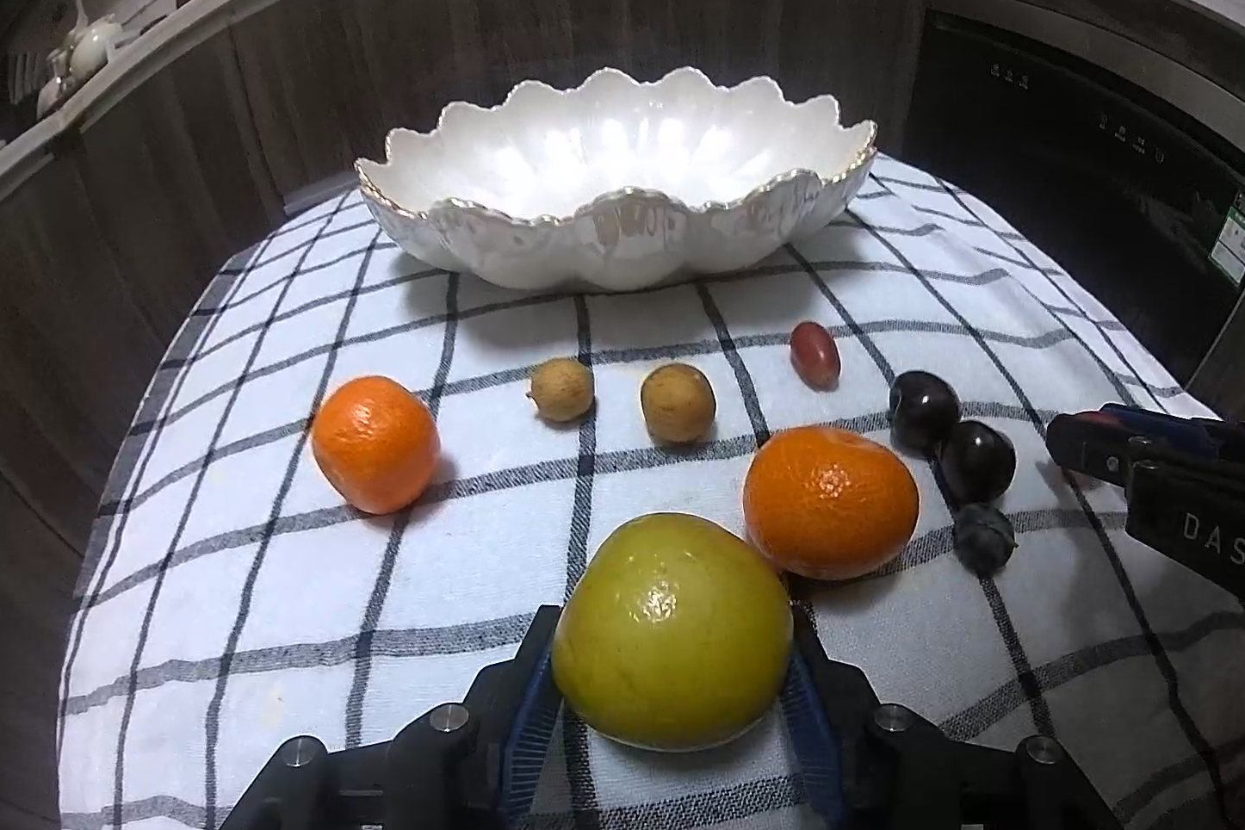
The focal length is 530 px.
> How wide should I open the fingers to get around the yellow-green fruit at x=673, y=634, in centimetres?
Best guess: 4.0 centimetres.
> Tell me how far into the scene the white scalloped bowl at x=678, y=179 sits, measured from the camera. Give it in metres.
Around 0.312 metres.
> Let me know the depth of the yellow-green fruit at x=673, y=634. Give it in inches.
Maybe 3.3 inches.
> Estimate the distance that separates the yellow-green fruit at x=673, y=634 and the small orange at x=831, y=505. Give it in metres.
Best guess: 0.055 metres.
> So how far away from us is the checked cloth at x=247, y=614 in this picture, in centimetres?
The checked cloth at x=247, y=614 sits about 13.2 centimetres away.
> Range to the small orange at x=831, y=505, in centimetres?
11.8 centimetres.
